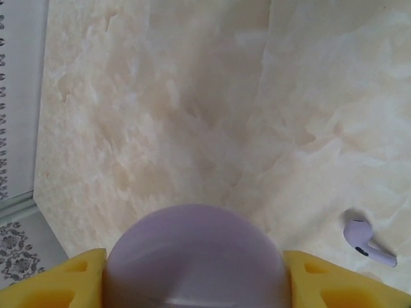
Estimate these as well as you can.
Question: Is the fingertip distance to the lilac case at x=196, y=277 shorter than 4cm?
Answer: yes

